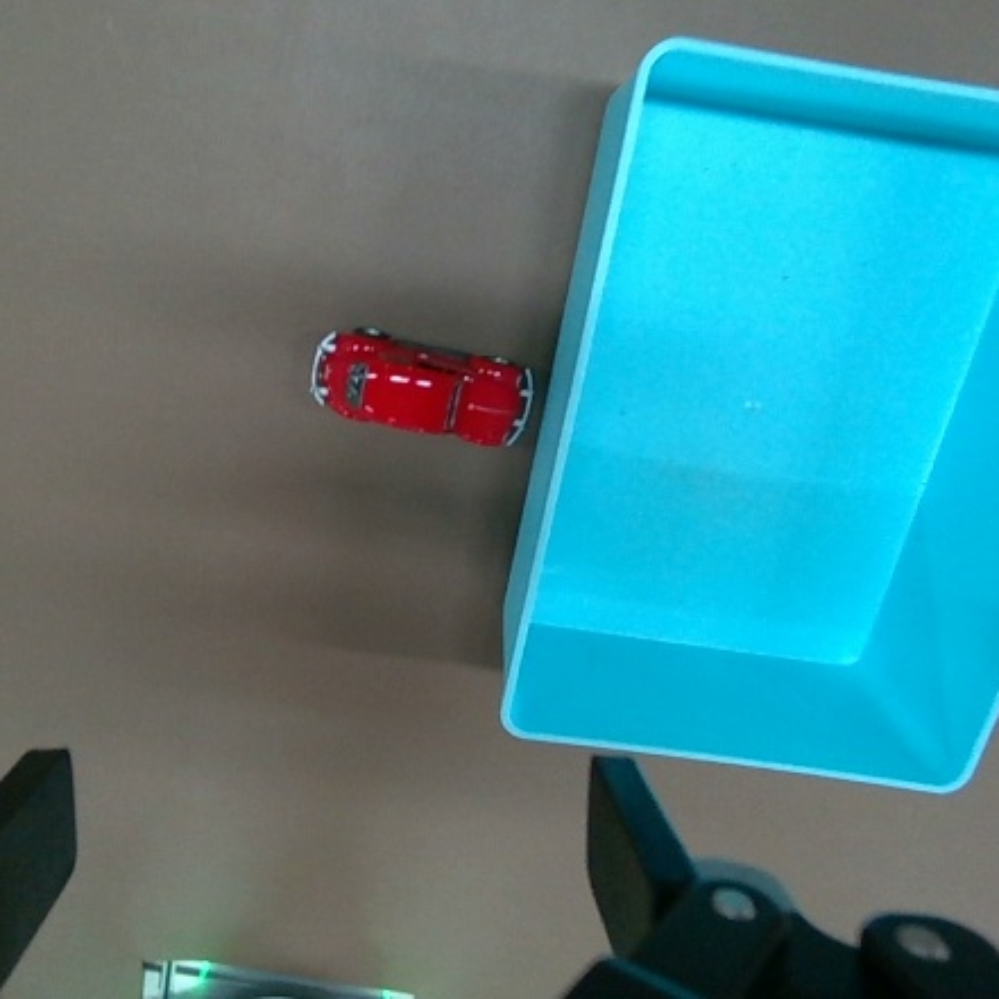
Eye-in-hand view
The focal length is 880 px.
The lateral correction needed for the blue box located at (823,465) is to the right.
Measured from the fingertips, the toy located at (379,377) is 12 inches away.
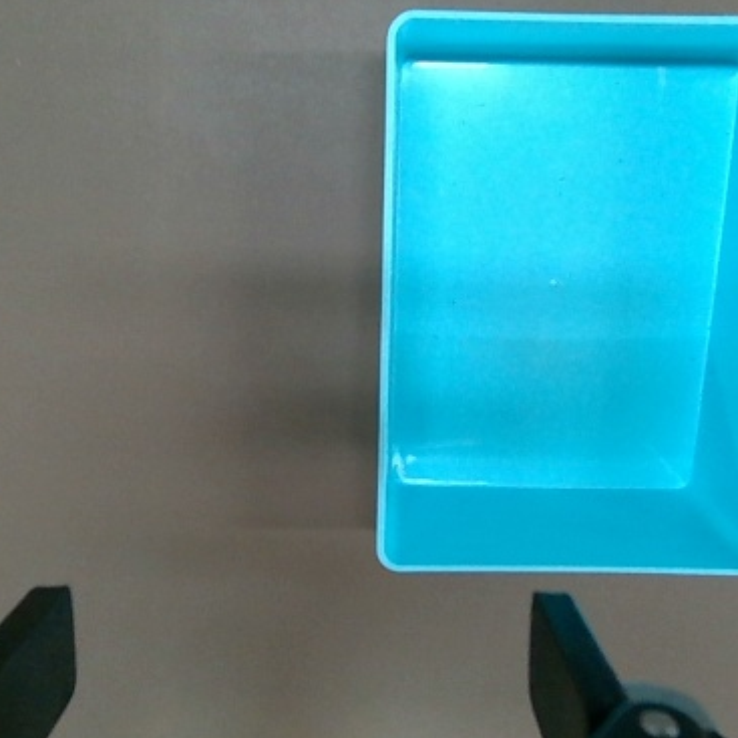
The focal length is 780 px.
The lateral correction needed for the blue box located at (608,190) is to the right.
